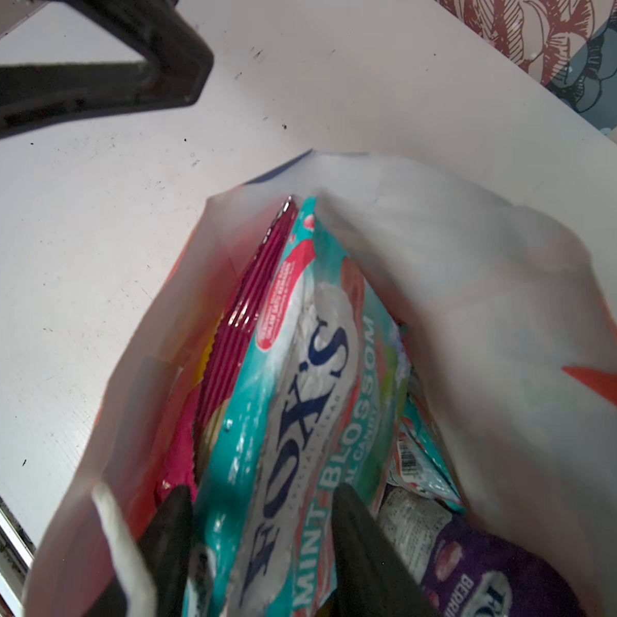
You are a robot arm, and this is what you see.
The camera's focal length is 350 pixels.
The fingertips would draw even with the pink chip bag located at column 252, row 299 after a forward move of 4.0 cm.
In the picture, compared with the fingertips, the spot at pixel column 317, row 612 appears lower.
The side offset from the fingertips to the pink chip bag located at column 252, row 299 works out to 0.2 cm to the left.
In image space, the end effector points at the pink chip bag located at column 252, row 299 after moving up.
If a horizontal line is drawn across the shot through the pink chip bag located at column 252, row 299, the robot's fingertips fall below it.
